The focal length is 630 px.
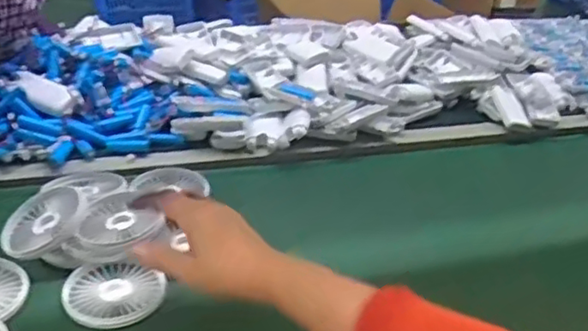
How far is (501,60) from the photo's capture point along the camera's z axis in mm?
988

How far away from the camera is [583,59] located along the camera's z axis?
3.525 feet

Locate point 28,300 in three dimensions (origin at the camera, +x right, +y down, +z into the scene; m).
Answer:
(-0.237, 0.122, 0.589)

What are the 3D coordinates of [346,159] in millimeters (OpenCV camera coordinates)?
(69, -7, 815)

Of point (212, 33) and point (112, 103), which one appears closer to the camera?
point (112, 103)

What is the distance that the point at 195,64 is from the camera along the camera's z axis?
878 mm

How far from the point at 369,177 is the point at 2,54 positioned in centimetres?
47.8

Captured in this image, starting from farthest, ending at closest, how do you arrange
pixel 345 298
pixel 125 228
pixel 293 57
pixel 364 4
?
pixel 364 4
pixel 293 57
pixel 125 228
pixel 345 298

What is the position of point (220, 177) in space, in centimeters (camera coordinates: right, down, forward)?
(-9.1, 1.5, 80.3)

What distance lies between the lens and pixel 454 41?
0.997 m

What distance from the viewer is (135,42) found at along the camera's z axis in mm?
912

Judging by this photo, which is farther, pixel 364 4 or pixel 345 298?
pixel 364 4

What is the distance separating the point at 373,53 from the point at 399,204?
0.253 metres

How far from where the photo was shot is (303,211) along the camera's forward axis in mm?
825

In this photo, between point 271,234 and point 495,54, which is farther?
point 495,54

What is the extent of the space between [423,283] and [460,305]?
62 millimetres

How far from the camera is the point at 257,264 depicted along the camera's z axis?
1.534ft

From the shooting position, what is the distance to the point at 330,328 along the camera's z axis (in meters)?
0.438

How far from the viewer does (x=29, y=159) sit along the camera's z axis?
0.741m

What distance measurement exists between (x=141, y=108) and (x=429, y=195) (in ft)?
1.266

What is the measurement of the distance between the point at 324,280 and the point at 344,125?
1.295ft

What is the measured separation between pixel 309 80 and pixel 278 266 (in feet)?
1.534

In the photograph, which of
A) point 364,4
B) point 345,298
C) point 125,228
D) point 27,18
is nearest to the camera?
point 345,298
